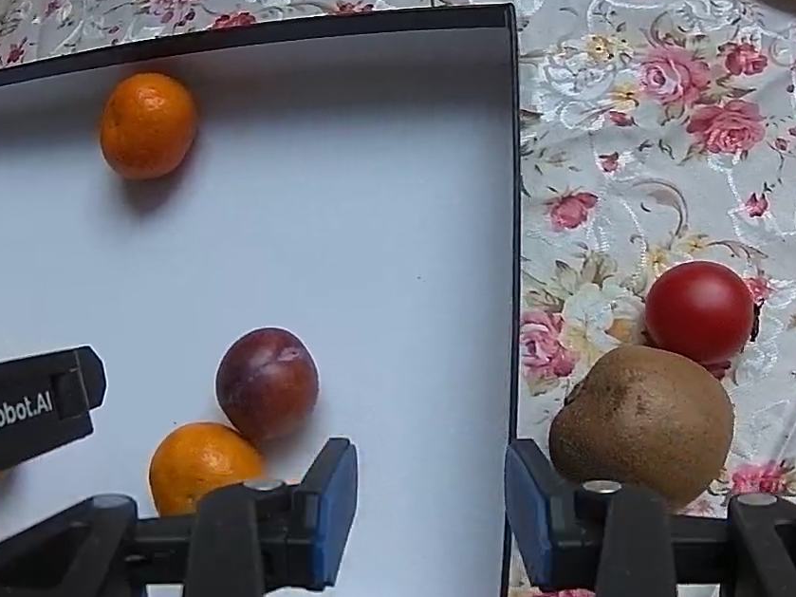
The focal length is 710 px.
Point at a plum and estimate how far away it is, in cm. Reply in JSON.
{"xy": [268, 372], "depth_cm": 22.4}
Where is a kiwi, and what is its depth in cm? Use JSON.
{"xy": [647, 419], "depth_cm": 18.7}
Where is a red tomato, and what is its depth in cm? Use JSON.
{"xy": [699, 307], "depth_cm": 20.7}
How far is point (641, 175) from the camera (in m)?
0.246
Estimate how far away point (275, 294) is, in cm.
25.7
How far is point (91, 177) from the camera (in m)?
0.285
